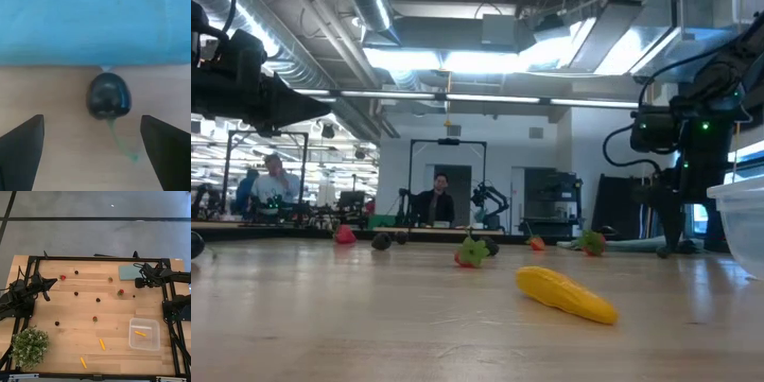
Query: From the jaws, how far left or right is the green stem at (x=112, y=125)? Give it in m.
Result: right by 0.010 m
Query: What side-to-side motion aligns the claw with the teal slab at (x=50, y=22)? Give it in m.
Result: left by 0.027 m
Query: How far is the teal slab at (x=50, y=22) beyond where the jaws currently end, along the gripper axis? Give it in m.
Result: 0.016 m
